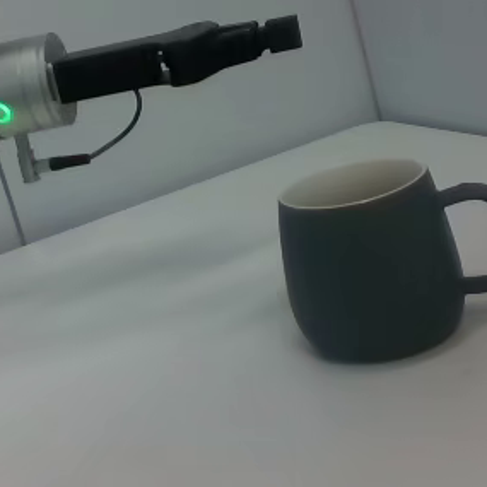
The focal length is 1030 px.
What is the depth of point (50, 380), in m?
0.62
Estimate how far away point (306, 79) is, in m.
1.01
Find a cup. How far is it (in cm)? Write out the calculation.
Location: (378, 282)
Endpoints: (388, 161), (420, 350)
Size in the image = √((420 - 388)² + (350 - 161)²) = 192 px
Real size ≈ 10.4 cm
Depth = focal length · real size / size in the image = 1030 · 10.4 / 192 = 55.8 cm
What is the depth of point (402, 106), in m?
0.98
